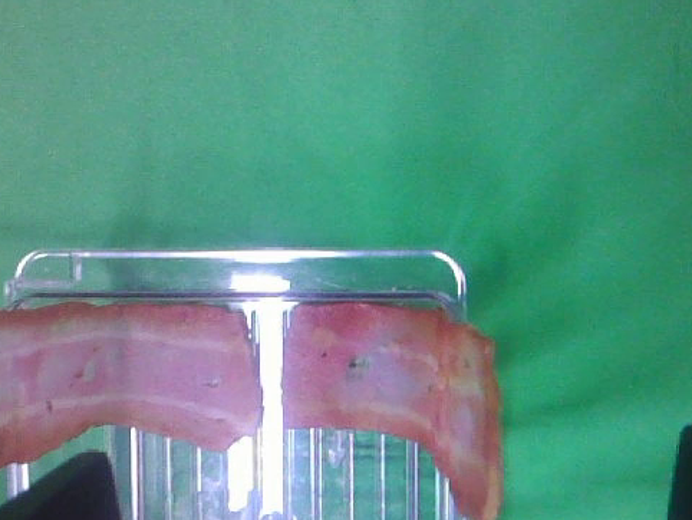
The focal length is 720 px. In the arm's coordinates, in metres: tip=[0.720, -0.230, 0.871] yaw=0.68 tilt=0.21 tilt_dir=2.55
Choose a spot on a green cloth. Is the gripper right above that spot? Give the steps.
Green cloth: at (618, 151)
Where the gripper would land: (394, 337)
Error right in the image ≈ 0.072 m
Error up in the image ≈ 0.063 m
Image right, in the arm's axes = (cos(yaw), sin(yaw)) = (cos(0.68), sin(0.68)) = (0.778, 0.629)
Image up, in the arm's axes = (-sin(yaw), cos(yaw)) = (-0.629, 0.778)
Move = error right × image right + error up × image up = 0.072 × (0.778, 0.629) + 0.063 × (-0.629, 0.778) = (0.016, 0.094) m
New position = tip + move = (0.720, -0.230) + (0.016, 0.094) = (0.736, -0.136) m
Distance to move = √(0.016² + 0.094²) = 0.095 m
Lined up (within 0.02 m)? 0.095 ≥ 0.02, so no
